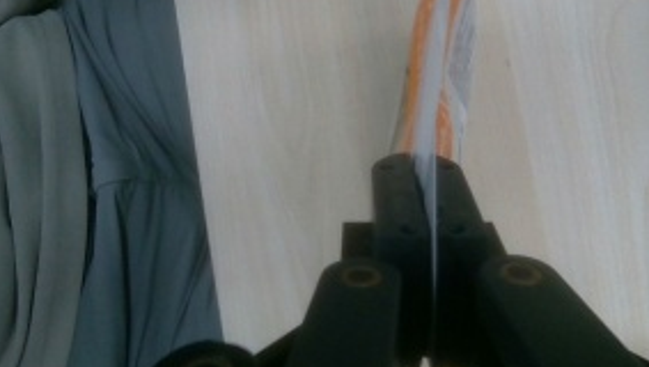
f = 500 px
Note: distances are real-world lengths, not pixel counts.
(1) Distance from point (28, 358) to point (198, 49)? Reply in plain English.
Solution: The 3D distance between point (198, 49) and point (28, 358) comes to 24.2cm.
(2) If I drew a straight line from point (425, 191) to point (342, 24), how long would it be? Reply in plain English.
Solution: As the crow flies, point (425, 191) to point (342, 24) is 21.3cm.
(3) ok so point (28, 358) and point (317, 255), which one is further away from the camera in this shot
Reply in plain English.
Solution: Of point (28, 358) and point (317, 255), the more remote from the camera is point (28, 358).
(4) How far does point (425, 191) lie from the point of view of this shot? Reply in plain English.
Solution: The depth of point (425, 191) is 9.5cm.
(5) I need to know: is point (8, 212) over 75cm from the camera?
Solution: No
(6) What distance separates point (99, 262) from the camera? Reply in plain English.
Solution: Measured from the camera, point (99, 262) is 37.1cm away.
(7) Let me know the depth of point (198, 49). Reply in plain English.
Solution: The distance from the camera to point (198, 49) is 31.2cm.
